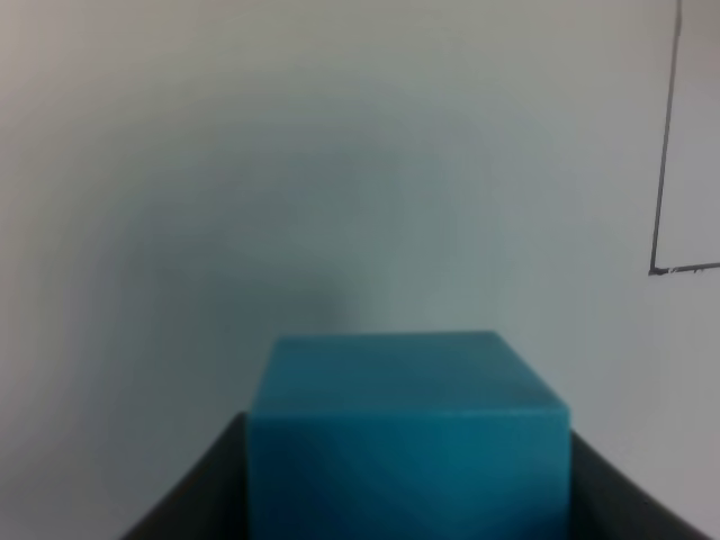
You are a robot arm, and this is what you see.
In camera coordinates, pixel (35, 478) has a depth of 193 millimeters.
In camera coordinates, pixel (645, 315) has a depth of 283 millimeters.
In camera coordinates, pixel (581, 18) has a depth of 237 millimeters.
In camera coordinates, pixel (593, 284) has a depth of 267 millimeters.
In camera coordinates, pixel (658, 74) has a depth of 259 millimeters.
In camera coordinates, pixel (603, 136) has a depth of 253 millimeters.
